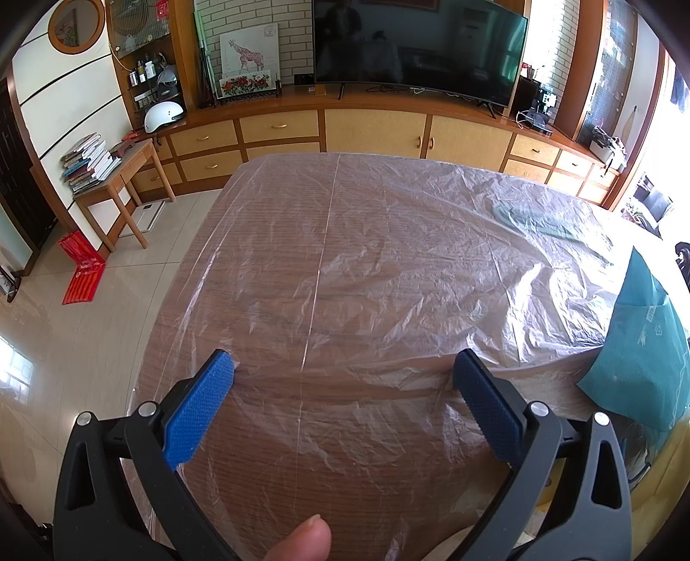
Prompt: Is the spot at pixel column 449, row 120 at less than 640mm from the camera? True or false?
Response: false

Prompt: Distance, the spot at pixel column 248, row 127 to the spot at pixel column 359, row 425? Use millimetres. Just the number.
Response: 1552

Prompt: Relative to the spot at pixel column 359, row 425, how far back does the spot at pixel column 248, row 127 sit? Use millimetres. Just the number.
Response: 1133

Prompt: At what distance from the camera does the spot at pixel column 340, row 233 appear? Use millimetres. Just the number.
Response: 154

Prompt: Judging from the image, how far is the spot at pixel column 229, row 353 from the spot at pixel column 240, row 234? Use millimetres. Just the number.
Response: 77

